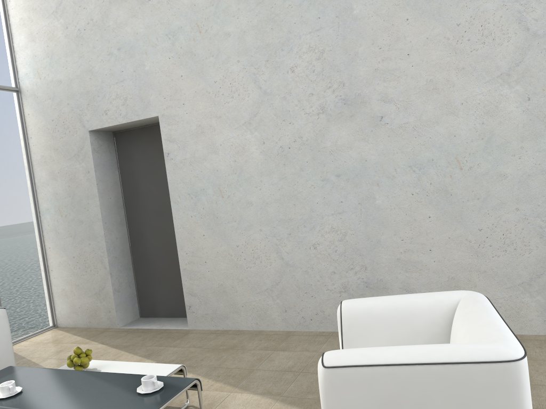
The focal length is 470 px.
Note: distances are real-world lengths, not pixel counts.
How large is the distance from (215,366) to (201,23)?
2.94 m

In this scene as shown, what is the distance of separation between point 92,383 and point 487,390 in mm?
1991

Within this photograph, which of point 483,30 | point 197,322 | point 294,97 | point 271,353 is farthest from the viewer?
point 197,322

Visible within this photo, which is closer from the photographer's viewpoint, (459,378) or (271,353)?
(459,378)

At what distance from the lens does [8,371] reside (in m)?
2.92

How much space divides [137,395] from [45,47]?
416 cm

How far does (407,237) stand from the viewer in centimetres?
371

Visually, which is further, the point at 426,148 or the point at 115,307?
the point at 115,307

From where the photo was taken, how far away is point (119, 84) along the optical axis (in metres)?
4.68

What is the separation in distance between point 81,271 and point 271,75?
9.76 ft

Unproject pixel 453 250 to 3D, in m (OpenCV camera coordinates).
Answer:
(1.37, 0.35, 3.58)

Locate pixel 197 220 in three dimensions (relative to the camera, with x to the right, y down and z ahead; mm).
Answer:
(-714, 149, 4476)

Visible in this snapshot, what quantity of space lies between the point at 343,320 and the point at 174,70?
305 cm

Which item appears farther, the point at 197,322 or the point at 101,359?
the point at 197,322

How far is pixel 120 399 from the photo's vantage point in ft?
7.56

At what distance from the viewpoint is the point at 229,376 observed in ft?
11.1

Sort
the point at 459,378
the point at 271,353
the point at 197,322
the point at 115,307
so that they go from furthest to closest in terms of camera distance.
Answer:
the point at 115,307 > the point at 197,322 > the point at 271,353 > the point at 459,378

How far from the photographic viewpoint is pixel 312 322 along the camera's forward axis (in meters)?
4.11

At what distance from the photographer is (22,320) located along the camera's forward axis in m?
5.04

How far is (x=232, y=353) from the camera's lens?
12.6ft

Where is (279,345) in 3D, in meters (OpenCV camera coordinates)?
(0.05, 1.16, 3.86)

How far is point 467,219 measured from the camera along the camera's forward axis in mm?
3516

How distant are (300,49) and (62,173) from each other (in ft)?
9.66
